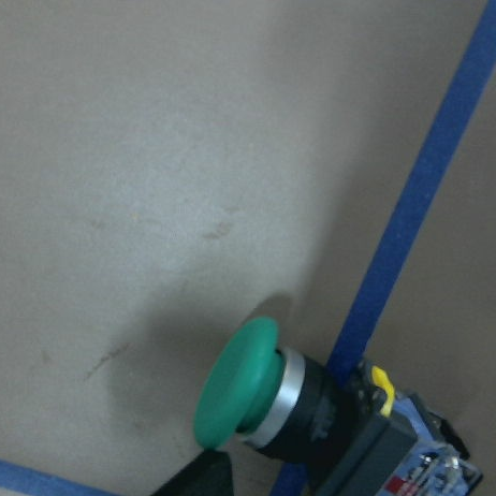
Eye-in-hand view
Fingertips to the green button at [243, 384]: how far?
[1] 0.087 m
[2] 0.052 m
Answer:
2
